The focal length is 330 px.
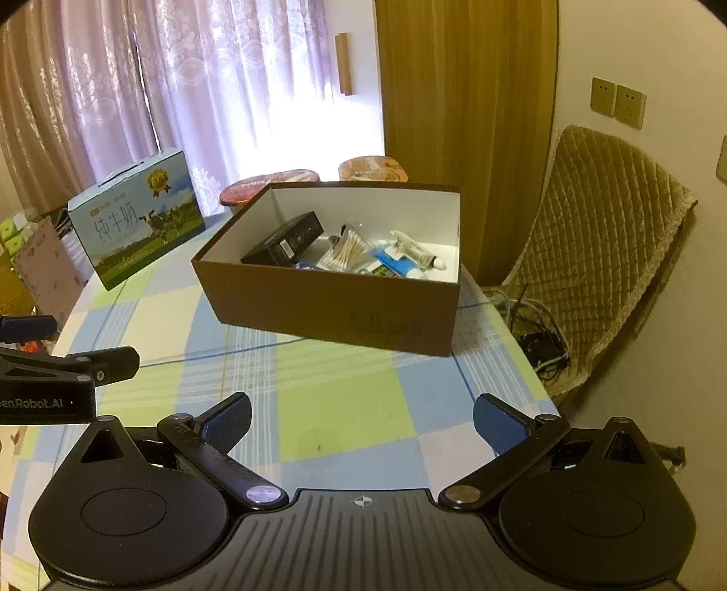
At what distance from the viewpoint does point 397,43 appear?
566 mm

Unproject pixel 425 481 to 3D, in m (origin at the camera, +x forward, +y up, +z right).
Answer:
(0.306, -0.164, 0.062)

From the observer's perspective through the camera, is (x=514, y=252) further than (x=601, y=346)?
Yes

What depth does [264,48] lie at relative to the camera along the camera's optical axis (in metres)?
1.078

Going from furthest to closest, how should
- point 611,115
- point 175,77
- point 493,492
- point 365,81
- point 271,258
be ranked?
point 175,77
point 365,81
point 611,115
point 271,258
point 493,492

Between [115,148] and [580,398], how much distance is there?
7.053ft

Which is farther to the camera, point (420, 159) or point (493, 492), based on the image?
point (420, 159)

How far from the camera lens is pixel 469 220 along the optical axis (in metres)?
0.930

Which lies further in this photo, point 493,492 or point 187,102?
point 187,102

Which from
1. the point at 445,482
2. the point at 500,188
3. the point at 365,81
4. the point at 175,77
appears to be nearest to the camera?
the point at 445,482

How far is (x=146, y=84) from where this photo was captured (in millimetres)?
1006

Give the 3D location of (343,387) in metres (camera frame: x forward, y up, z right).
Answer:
(0.401, -0.085, -0.022)

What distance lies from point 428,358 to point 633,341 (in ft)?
2.108

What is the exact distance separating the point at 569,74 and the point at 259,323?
0.956 meters

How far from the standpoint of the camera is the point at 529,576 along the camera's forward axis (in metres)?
0.035

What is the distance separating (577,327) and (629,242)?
27.5 centimetres

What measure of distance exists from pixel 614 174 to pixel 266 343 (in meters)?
0.781

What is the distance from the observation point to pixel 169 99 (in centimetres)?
110.1

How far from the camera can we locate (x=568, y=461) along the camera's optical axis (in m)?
0.076

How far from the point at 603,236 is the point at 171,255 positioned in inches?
38.25

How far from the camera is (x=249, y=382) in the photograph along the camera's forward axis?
414 mm

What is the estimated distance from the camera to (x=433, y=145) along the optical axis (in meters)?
0.755

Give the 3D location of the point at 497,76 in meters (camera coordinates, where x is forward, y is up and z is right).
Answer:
(0.644, 0.593, 0.335)
